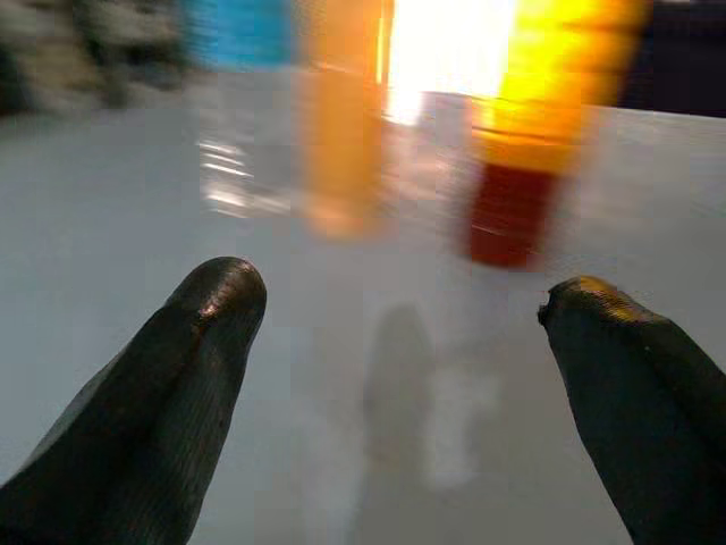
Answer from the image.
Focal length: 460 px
the surface at (541, 317) ↔ the surface at (529, 236) distance - 5.9 inches
the surface at (514, 223) → the surface at (222, 267) length - 7.4 inches
the surface at (311, 516) to the surface at (430, 370) straight line - 3.0 inches
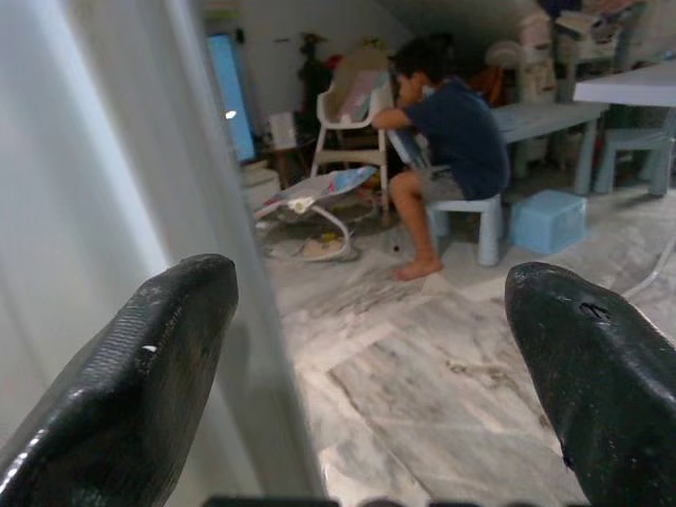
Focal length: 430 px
the surface at (482, 360) ↔ the surface at (638, 378) distance - 51.4 inches
the surface at (642, 394) → the surface at (108, 352) length - 3.0 inches
the surface at (625, 447) to the surface at (223, 315) straight line - 2.9 inches
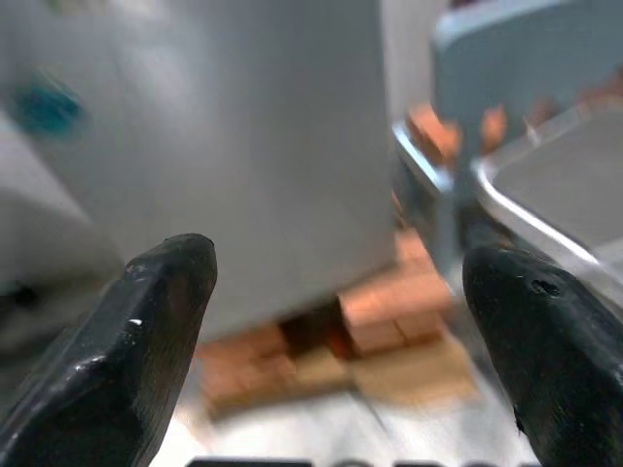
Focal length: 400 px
the surface at (201, 405) ↔ the surface at (316, 383) distance - 10.8 inches
the surface at (193, 285) → the surface at (288, 353) length - 32.7 inches
the surface at (103, 352) to the surface at (282, 377) straight line - 32.9 inches
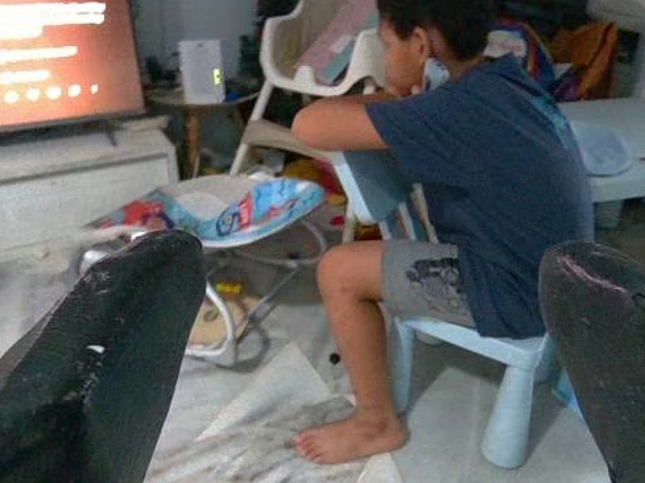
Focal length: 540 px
the surface at (368, 434) ↔ the surface at (139, 317) distance - 40.6 inches
the surface at (181, 197) → the surface at (343, 304) length - 28.5 inches
the surface at (249, 368) to the surface at (244, 441) straight line - 7.5 inches
